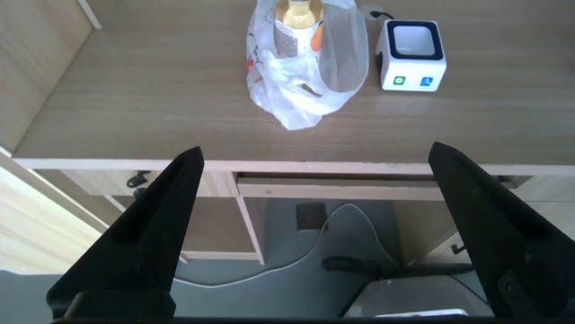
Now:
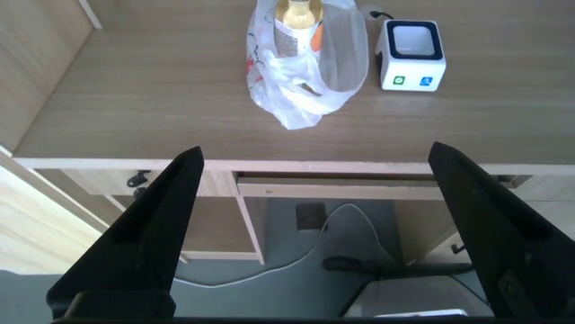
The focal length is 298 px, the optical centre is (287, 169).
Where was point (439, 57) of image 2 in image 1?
[440, 57]
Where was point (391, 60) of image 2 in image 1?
[391, 60]
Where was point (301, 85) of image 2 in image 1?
[301, 86]
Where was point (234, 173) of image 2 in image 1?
[234, 173]
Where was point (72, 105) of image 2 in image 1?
[71, 106]
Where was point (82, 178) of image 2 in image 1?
[81, 179]
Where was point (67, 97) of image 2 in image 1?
[67, 97]
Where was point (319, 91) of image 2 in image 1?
[319, 91]
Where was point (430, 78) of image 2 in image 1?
[431, 78]
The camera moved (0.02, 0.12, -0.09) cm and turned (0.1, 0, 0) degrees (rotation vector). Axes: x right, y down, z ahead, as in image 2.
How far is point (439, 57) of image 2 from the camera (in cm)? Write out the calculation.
Match in image 1: (440, 57)
Lens distortion: small
Without the rotation = (440, 57) rotated by (-0.1, 0, 0) degrees = (440, 58)
Shift in x = 440 − 439 = 1 px, too small to triangulate
Estimated depth ≈ 48.0 cm
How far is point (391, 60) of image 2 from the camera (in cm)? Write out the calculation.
Match in image 1: (391, 60)
Lens distortion: small
Without the rotation = (391, 60) rotated by (-0.1, 0, 0) degrees = (391, 61)
Shift in y = 61 − 60 = 1 px, too small to triangulate
Estimated depth ≈ 47.8 cm
